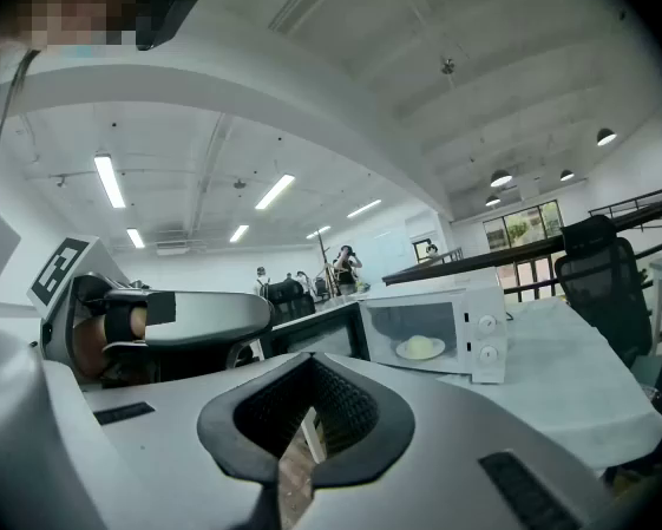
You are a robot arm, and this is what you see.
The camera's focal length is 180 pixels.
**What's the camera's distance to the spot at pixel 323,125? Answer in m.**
Estimated at 1.117 meters.

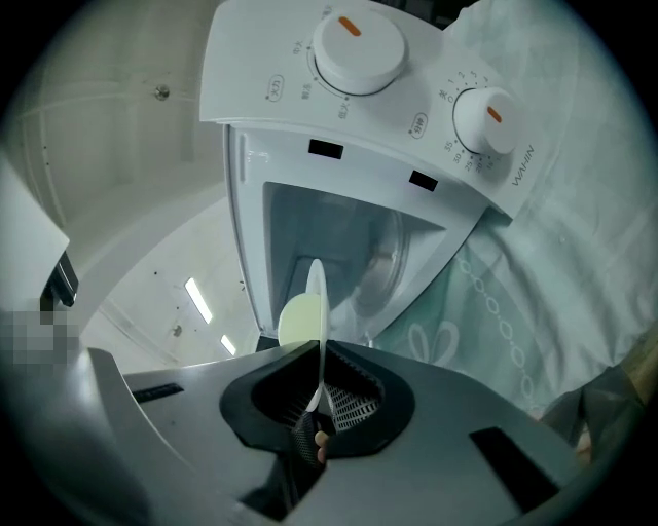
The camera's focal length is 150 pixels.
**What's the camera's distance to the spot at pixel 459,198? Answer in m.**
Estimated at 0.113 meters.

